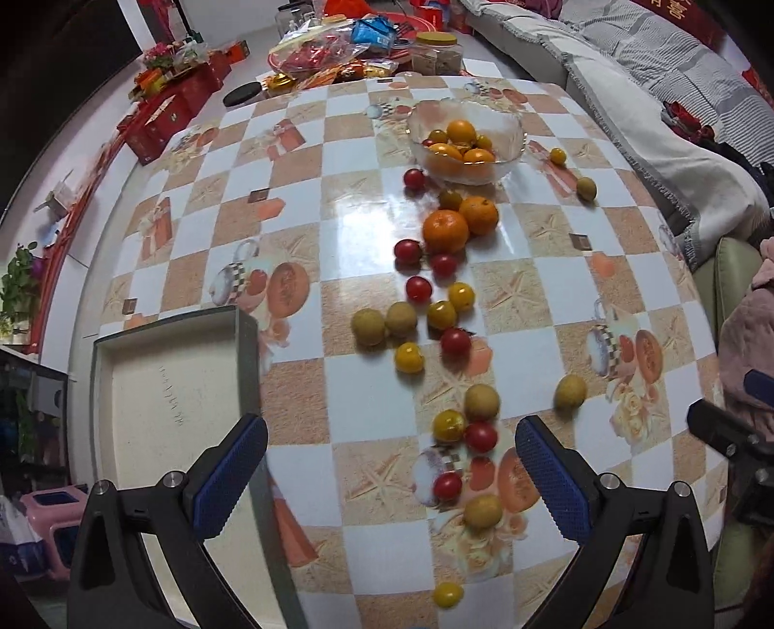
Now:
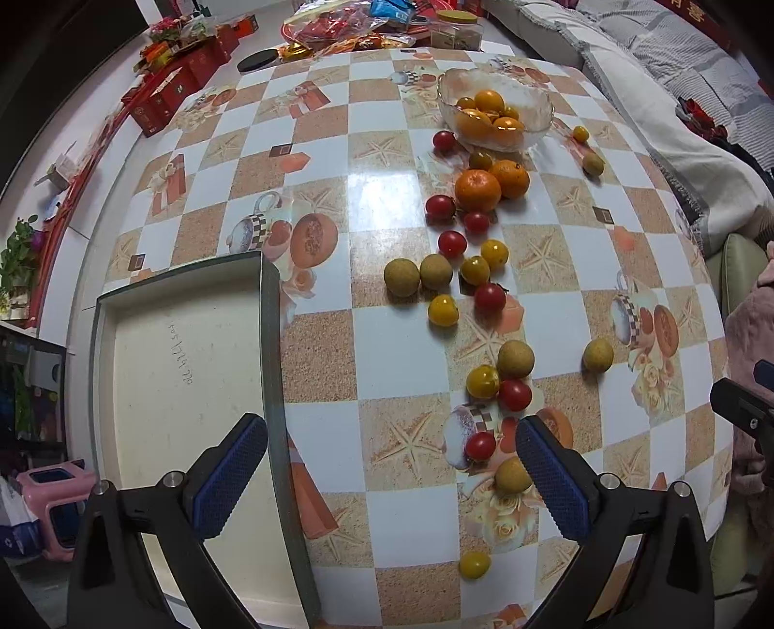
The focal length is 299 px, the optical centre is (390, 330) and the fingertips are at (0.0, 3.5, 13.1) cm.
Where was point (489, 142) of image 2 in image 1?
[459, 176]
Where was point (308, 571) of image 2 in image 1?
[293, 595]
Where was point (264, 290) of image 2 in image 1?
[241, 342]
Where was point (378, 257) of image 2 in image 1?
[348, 305]
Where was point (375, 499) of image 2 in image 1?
[351, 532]
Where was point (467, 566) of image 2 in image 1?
[440, 596]
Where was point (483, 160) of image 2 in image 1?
[452, 198]
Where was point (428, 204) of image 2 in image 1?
[396, 249]
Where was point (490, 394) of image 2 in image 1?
[457, 437]
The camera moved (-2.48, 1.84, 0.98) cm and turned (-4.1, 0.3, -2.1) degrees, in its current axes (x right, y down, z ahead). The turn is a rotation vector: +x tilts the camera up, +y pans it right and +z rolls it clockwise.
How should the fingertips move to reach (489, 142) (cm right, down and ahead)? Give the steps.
Match in image 1: (459, 176)
Lens distortion: too large to triangulate
Estimated depth: about 23.1 cm
Right of the camera: about 9.5 cm
Down from the camera: about -17.9 cm
Offset = (right, down, depth) - fingertips = (9.5, -17.9, 23.1) - (0.0, 3.5, 13.1) = (9.5, -21.4, 10.0) cm
Between the fingers? no
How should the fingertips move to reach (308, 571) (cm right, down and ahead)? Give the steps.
Match in image 1: (293, 595)
Lens distortion: too large to triangulate
Estimated depth: about 16.0 cm
Right of the camera: about -5.9 cm
Down from the camera: about 17.6 cm
Offset = (right, down, depth) - fingertips = (-5.9, 17.6, 16.0) - (0.0, 3.5, 13.1) = (-5.9, 14.1, 2.9) cm
Between the fingers? no
